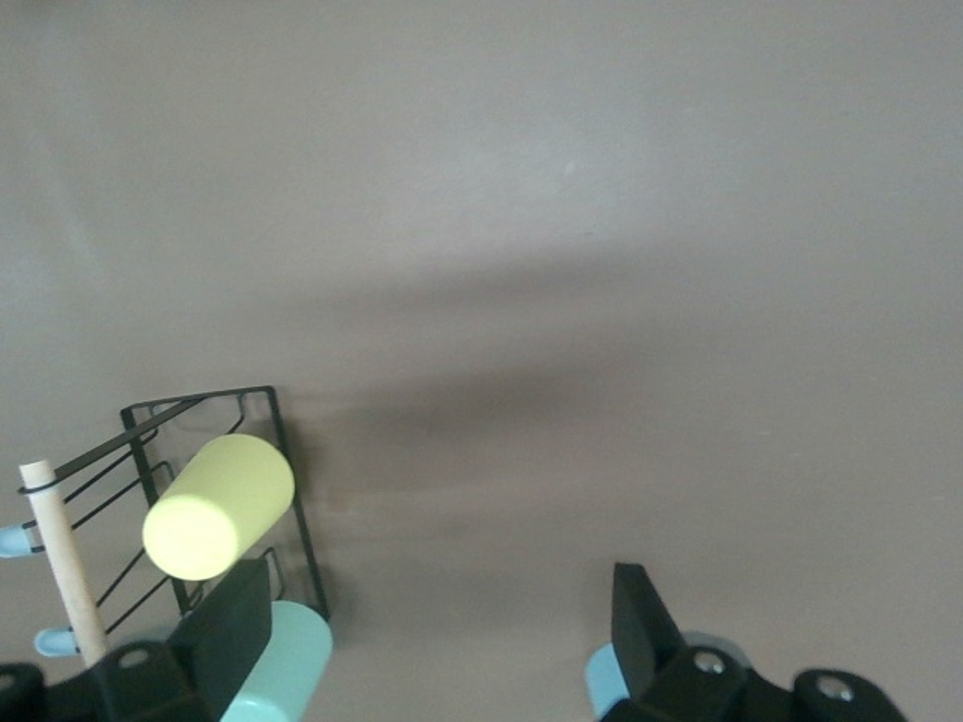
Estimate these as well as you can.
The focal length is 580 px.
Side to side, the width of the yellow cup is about sixty-four millimetres.
